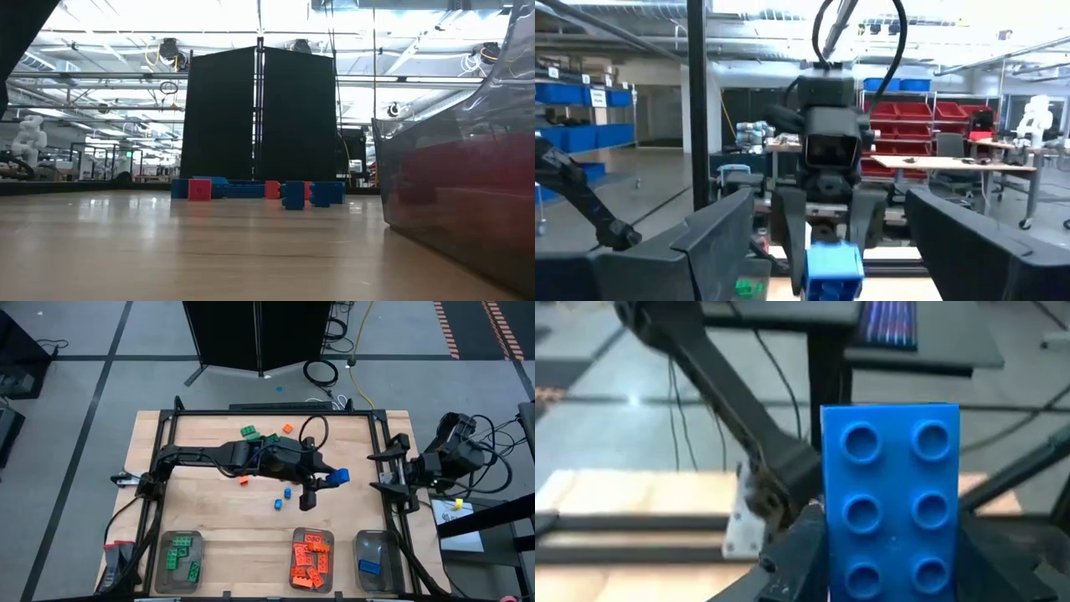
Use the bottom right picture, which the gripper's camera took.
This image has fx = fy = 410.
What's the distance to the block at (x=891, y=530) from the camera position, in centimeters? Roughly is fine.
9 centimeters
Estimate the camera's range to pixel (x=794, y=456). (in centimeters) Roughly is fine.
45 centimeters
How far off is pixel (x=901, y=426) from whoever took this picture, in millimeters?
89 millimeters
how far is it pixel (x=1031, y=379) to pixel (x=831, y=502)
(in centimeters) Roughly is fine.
291 centimeters
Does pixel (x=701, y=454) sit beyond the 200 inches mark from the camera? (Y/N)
N
